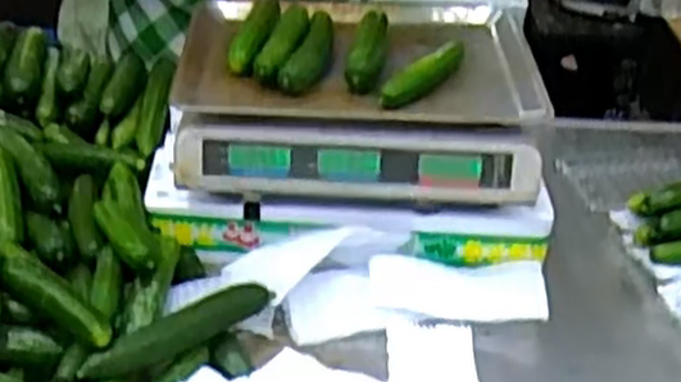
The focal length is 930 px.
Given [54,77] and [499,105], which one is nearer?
[499,105]

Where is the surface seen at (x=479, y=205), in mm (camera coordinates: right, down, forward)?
(129, 14, 877)

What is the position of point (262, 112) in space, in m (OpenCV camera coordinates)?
(-0.070, -0.071, 0.836)

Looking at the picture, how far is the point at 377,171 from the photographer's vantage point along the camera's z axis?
2.763 feet

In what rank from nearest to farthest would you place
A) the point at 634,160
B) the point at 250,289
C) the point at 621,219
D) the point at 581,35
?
the point at 250,289
the point at 621,219
the point at 634,160
the point at 581,35

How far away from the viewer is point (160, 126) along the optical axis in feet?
3.29

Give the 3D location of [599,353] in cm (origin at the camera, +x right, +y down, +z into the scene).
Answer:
(23.6, 14.8, 85.7)

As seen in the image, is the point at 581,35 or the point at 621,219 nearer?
the point at 621,219

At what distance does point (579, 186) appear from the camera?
41.47 inches

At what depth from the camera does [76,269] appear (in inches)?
32.38

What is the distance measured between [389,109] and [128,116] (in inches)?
13.25

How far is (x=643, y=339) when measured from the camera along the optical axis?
909 mm

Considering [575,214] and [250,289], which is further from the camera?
[575,214]

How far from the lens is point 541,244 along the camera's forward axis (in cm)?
91.2

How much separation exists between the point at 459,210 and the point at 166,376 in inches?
12.49

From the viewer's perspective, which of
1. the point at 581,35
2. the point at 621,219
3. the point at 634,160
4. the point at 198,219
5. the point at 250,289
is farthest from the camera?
the point at 581,35

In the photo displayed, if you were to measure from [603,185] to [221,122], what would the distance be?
471 millimetres

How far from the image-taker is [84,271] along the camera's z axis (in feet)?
2.70

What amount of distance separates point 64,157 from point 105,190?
0.06 m

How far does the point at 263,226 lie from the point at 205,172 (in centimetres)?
9.2

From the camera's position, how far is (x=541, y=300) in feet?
2.83

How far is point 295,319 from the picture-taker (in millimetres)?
830

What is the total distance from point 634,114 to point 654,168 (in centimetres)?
82.2
